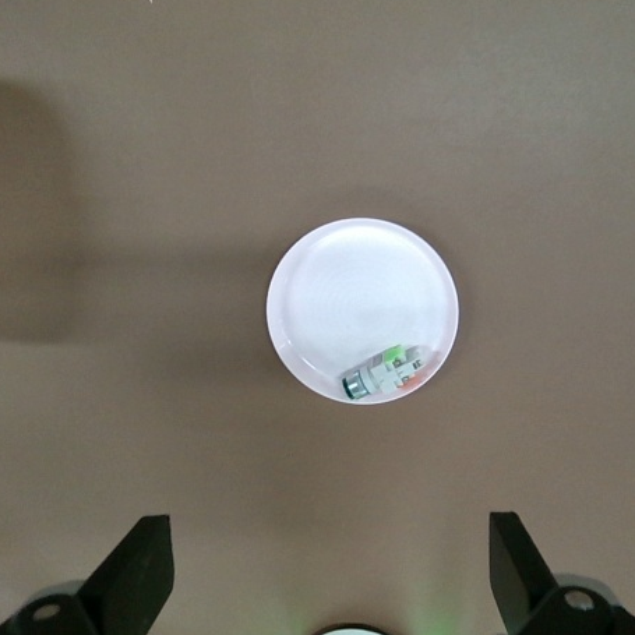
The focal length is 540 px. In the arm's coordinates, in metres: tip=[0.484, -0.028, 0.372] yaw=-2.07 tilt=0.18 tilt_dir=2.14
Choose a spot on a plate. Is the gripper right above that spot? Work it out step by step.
Plate: pixel (360, 290)
Where the gripper would land: (384, 285)
Gap right in the picture ≈ -0.023 m
Gap up in the picture ≈ -0.006 m
Picture right, in the arm's axes = (cos(yaw), sin(yaw)) = (cos(-2.07), sin(-2.07)) = (-0.479, -0.878)
Picture up, in the arm's axes = (-sin(yaw), cos(yaw)) = (0.878, -0.479)
Move = gap right * picture right + gap up * picture up = -0.023 * (-0.479, -0.878) + (-0.006) * (0.878, -0.479) = (0.006, 0.023) m
Goal = tip + move = (0.484, -0.028) + (0.006, 0.023) = (0.490, -0.005) m
Length of the move = sqrt(0.006^2 + 0.023^2) = 0.024 m
Lined up (within 0.02 m)? 0.024 >= 0.02, so no
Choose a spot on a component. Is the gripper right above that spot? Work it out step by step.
Component: pixel (381, 374)
Where the gripper would land: (384, 285)
Gap right in the picture ≈ -0.001 m
Gap up in the picture ≈ -0.082 m
Picture right, in the arm's axes = (cos(yaw), sin(yaw)) = (cos(-2.07), sin(-2.07)) = (-0.479, -0.878)
Picture up, in the arm's axes = (-sin(yaw), cos(yaw)) = (0.878, -0.479)
Move = gap right * picture right + gap up * picture up = -0.001 * (-0.479, -0.878) + (-0.082) * (0.878, -0.479) = (-0.072, 0.040) m
Goal = tip + move = (0.484, -0.028) + (-0.072, 0.040) = (0.412, 0.012) m
Length of the move = sqrt((-0.072)^2 + 0.040^2) = 0.082 m
Lined up (within 0.02 m)? 0.082 >= 0.02, so no
